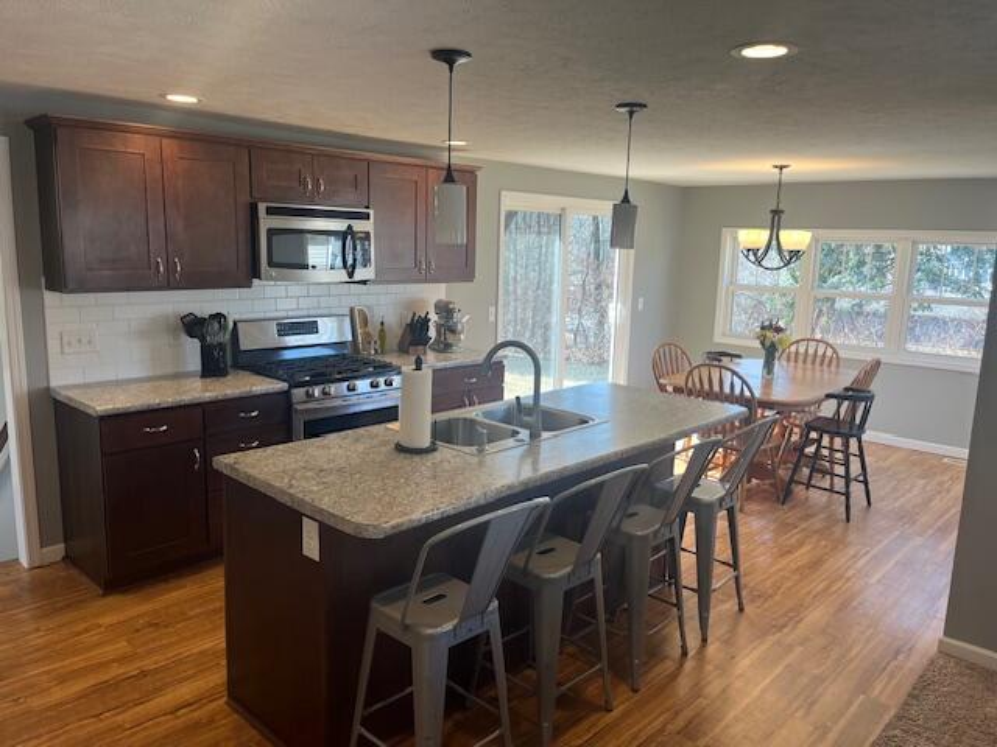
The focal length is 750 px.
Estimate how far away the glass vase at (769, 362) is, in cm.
545.7
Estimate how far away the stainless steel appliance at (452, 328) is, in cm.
526.2
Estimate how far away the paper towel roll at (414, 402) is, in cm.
263.9
